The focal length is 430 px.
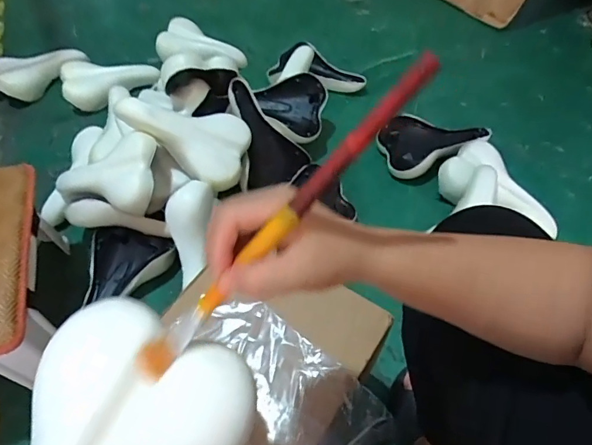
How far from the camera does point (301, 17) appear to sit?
1.443m

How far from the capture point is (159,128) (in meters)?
0.790

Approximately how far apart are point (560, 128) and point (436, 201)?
1.424 feet

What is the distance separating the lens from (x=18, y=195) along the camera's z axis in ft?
2.202

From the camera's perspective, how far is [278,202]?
0.288 m

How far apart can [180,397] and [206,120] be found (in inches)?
25.26

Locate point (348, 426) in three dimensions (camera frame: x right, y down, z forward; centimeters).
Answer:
(5.8, 22.7, 48.4)

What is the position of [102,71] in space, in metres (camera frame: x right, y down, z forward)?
(-0.492, -0.385, 1.084)

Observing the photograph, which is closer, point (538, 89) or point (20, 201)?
point (20, 201)

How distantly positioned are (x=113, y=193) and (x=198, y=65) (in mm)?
296

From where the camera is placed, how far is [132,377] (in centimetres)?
29.6

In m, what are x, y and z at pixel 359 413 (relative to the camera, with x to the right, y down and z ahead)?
(0.072, 0.216, 0.494)

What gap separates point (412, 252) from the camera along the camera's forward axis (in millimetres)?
311

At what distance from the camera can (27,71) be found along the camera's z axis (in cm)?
110.6

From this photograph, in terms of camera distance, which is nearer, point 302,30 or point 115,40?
point 115,40

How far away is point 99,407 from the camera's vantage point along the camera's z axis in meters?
0.284

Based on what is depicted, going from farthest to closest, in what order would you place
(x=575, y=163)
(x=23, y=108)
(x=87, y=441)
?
1. (x=23, y=108)
2. (x=575, y=163)
3. (x=87, y=441)

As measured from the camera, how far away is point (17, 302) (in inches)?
23.25

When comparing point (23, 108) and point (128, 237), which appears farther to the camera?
point (23, 108)

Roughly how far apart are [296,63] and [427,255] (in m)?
0.941

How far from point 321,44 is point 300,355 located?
120.7 centimetres

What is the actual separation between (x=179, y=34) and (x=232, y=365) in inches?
43.99

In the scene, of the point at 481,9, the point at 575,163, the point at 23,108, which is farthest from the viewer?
the point at 481,9
